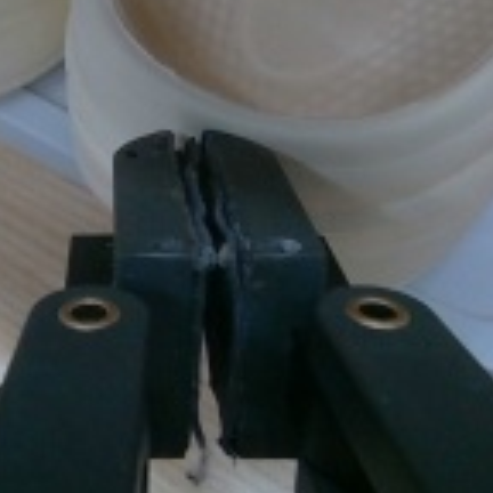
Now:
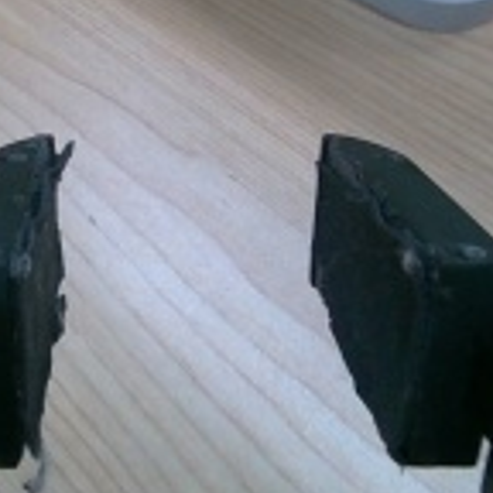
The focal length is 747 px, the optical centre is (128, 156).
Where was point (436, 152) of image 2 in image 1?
out of view
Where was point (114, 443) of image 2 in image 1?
out of view
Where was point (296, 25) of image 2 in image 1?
hidden
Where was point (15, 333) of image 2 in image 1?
on the gripper
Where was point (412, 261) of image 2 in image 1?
on the gripper
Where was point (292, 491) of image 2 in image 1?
out of view
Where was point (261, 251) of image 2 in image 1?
out of view
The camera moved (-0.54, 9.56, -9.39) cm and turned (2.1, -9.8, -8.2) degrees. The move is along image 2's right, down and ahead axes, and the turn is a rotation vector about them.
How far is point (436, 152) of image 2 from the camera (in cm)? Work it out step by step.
Same point in image 1: out of view, so can't triangulate
Depth ≈ 20.2 cm
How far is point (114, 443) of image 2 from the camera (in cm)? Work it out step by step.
Same point in image 1: out of view, so can't triangulate
Depth ≈ 17.6 cm
